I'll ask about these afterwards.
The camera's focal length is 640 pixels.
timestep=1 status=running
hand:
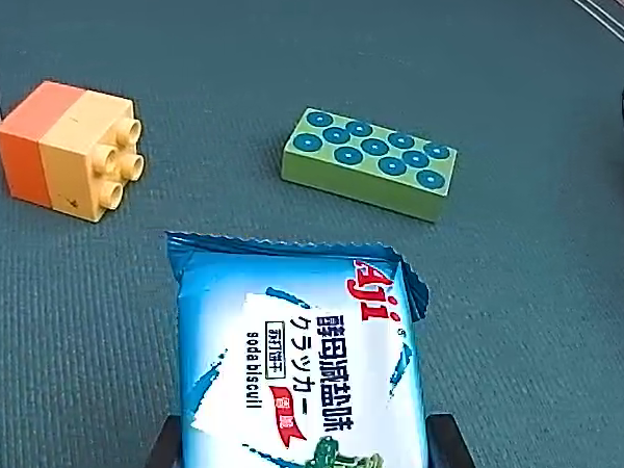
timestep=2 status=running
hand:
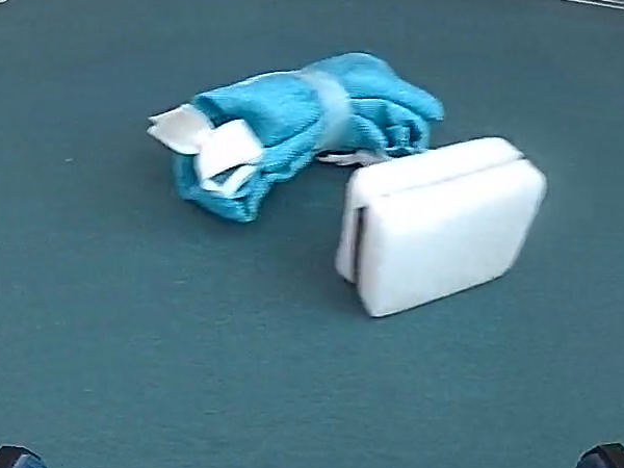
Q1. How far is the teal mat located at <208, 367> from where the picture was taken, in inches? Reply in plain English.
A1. Depth: 7.5 inches.

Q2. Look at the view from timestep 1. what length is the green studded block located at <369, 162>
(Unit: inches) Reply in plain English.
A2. I make the green studded block located at <369, 162> about 2.4 inches.

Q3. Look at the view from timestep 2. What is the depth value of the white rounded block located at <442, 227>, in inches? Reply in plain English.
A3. Around 7.3 inches.

